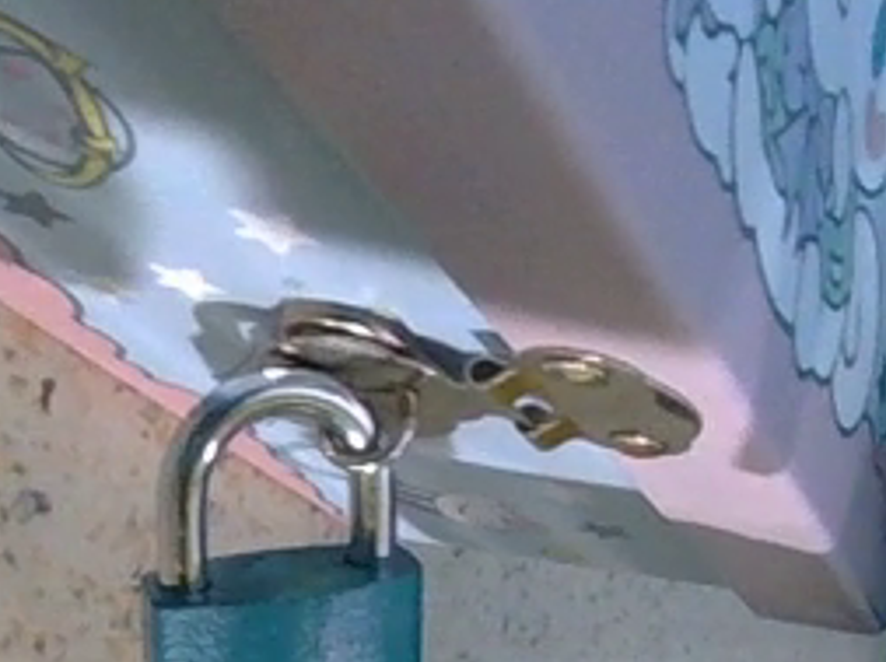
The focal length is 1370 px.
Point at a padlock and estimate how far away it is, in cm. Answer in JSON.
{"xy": [285, 653], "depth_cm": 11.5}
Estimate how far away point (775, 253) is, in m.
0.107
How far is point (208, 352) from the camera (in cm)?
13.2
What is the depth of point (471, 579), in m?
0.237
